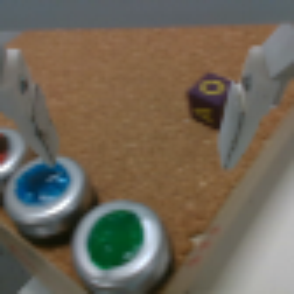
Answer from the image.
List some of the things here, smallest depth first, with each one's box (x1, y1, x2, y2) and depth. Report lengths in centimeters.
silver jar green top: [74, 200, 172, 294], 25.0 cm
purple letter cube: [189, 74, 231, 130], 33.6 cm
silver jar red top: [0, 130, 28, 192], 33.6 cm

